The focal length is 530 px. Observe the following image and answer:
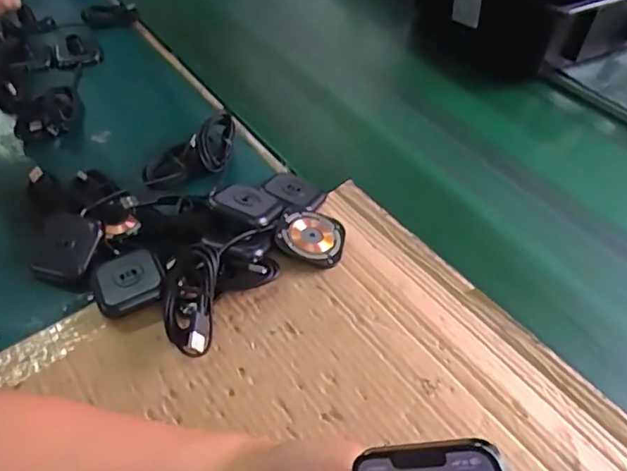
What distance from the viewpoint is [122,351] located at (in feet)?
1.327

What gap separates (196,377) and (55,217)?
0.677 ft

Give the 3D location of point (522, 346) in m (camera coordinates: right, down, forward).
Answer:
(0.167, 0.089, 0.423)

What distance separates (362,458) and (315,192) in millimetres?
316

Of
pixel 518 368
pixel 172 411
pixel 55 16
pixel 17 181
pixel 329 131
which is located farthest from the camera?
pixel 55 16

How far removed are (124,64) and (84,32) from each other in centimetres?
11.5

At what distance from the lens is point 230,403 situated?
0.377 meters

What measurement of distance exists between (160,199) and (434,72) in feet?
1.616

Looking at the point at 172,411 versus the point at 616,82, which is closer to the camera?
the point at 172,411

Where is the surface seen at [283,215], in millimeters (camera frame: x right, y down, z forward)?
(-27, -18, 473)

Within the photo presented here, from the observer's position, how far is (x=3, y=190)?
1.764 ft

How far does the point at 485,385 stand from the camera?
39.3 cm

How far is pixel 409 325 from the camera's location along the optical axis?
426 mm

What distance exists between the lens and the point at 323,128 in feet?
2.072

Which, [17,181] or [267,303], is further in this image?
[17,181]

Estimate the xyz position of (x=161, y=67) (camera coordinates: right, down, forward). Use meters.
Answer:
(-0.196, -0.216, 0.679)

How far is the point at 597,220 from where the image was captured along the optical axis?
555 mm

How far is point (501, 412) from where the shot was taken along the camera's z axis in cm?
37.7

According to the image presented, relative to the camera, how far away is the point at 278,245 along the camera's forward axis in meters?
0.457

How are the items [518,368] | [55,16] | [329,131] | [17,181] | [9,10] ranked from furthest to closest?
[55,16] > [9,10] > [329,131] > [17,181] > [518,368]

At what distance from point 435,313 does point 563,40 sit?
1.415 feet

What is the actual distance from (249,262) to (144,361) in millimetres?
110

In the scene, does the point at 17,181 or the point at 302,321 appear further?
the point at 17,181
